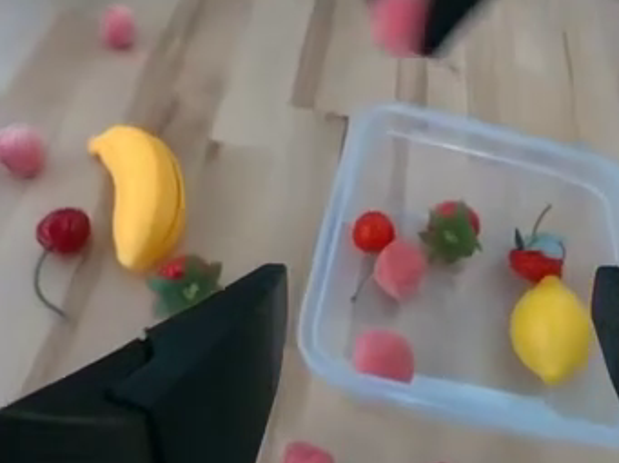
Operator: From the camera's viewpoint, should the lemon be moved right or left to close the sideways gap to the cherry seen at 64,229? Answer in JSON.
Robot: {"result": "left"}
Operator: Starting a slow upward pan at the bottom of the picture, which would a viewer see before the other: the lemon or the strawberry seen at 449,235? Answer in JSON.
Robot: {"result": "the lemon"}
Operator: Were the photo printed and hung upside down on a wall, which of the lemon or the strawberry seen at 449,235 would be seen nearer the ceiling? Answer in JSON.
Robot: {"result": "the lemon"}
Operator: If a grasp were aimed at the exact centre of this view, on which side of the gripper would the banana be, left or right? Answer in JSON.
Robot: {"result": "left"}
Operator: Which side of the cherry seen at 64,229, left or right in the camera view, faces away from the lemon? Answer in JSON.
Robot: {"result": "left"}
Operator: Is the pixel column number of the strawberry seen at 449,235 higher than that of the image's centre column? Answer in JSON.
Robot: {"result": "yes"}
